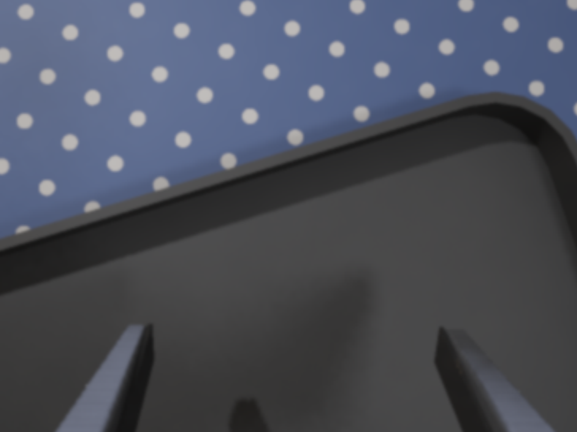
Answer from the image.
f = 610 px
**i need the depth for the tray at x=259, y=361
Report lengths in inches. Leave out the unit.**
7.8

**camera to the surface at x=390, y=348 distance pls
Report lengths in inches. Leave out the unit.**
7.9

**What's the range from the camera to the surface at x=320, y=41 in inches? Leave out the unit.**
8.2

